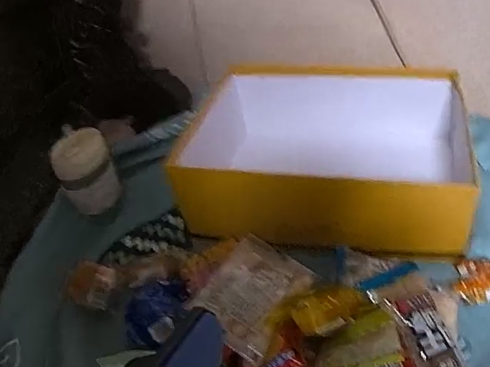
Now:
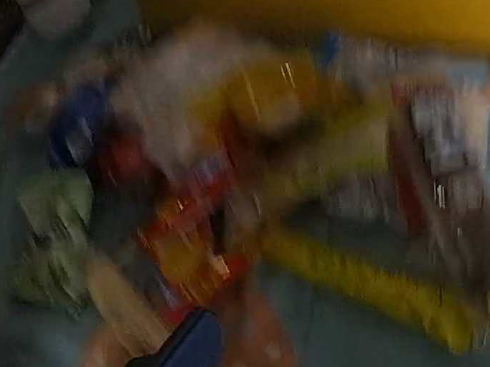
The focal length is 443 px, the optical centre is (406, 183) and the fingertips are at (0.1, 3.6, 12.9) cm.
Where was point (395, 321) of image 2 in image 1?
out of view
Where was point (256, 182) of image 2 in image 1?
[310, 365]
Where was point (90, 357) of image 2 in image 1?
out of view
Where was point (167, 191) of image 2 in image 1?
out of view
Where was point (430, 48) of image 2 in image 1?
[411, 257]
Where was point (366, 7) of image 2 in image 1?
[364, 230]
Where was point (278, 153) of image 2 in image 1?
[325, 346]
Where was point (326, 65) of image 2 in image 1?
[340, 273]
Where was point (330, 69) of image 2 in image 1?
[343, 276]
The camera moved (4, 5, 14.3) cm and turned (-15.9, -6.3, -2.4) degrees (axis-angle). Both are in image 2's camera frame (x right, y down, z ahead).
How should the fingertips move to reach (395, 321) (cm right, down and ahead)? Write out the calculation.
In image 1: out of view, so can't triangulate
Depth ≈ 23.5 cm
Right of the camera ≈ -0.6 cm
Down from the camera ≈ 7.6 cm
From the fingertips = (right, down, depth) - fingertips = (-0.6, 7.6, 23.5) - (0.1, 3.6, 12.9) = (-0.7, 4.0, 10.6) cm
Between the fingers? no
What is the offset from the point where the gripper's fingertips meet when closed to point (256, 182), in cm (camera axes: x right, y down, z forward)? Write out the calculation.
In image 1: (310, 365)
Lens distortion: significant, but it mostly cancels in the depth
Without the rotation = (310, 365) rotated by (15.9, 6.3, 2.4) degrees = (361, 228)
Parallax in x = 361 - 256 = 105 px
Pixels from centre = 361 - 406 = -45 px
Depth = (focal length × move right - pixels from centre × move ahead) / parallax = (443 × 4 - (-45) × 14.3) / 105 = (1772 - (-643.5)) / 105 = 2415.5 / 105 = 23.0 cm
Right of the camera ≈ -8.1 cm
Down from the camera ≈ -0.1 cm
From the fingertips = (right, down, depth) - fingertips = (-8.1, -0.1, 23.0) - (0.1, 3.6, 12.9) = (-8.2, -3.7, 10.1) cm
Between the fingers? no
